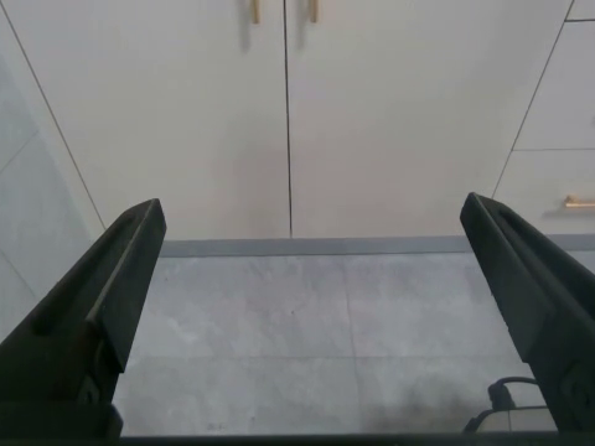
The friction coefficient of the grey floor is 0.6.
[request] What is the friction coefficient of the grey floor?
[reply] 0.6
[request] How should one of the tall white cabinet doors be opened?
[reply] Pull gently on its handle.
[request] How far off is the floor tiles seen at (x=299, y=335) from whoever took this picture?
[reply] 0.837 m
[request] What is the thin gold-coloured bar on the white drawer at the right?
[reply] A drawer handle.
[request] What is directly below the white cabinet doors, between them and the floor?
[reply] A grey baseboard strip runs below the cabinet doors.
